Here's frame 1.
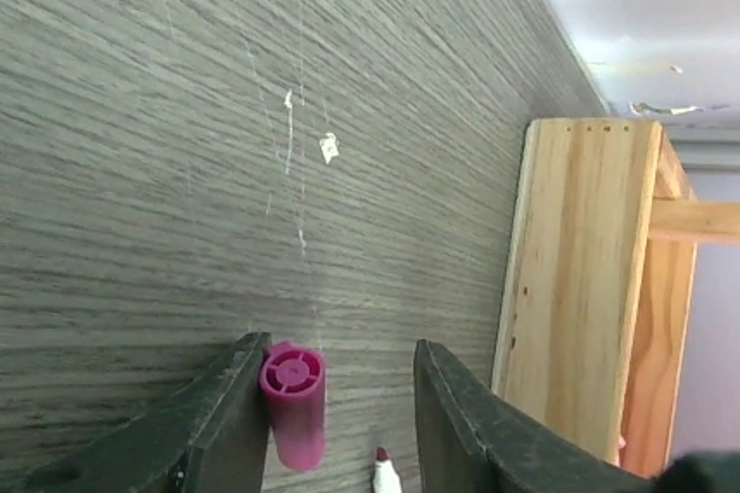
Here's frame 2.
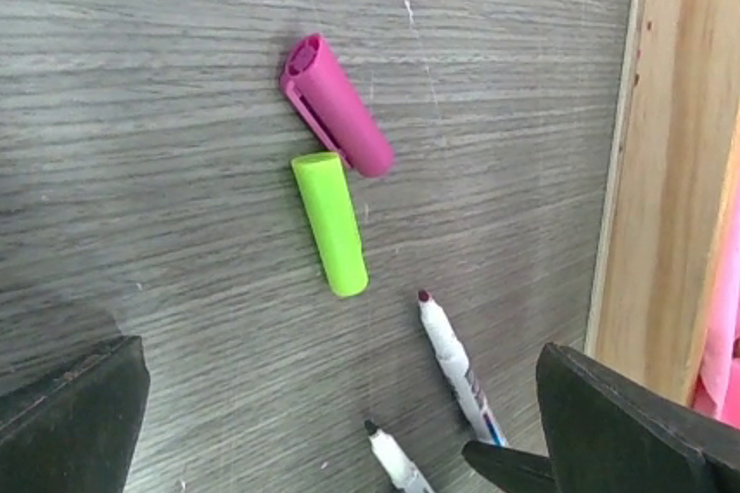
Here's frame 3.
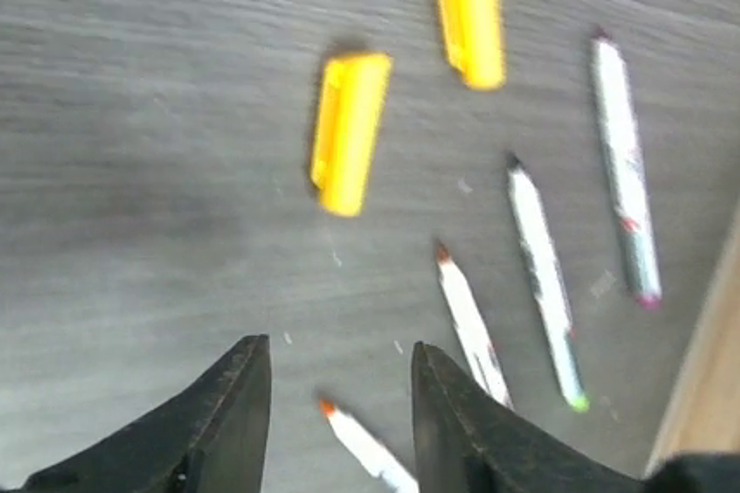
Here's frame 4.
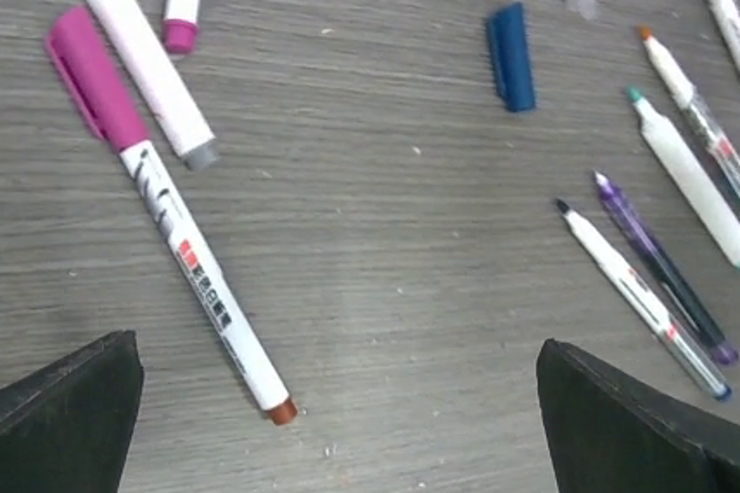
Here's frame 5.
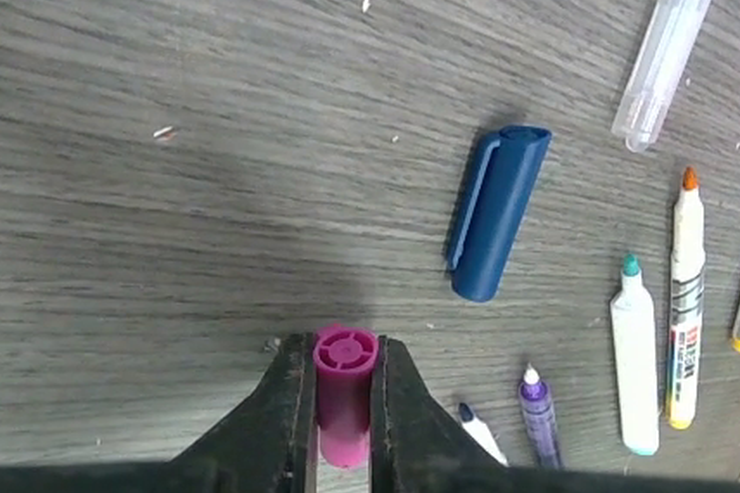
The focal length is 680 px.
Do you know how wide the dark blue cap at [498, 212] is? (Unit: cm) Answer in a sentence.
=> In reality, the dark blue cap at [498, 212] is 1.5 cm wide.
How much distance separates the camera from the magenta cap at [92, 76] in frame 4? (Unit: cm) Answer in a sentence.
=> The camera sees the magenta cap at [92, 76] in frame 4 at a depth of 19.6 cm.
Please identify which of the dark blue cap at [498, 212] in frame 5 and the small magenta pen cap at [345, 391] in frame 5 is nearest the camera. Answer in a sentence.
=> Between the dark blue cap at [498, 212] in frame 5 and the small magenta pen cap at [345, 391] in frame 5, the one closer to the camera is the small magenta pen cap.
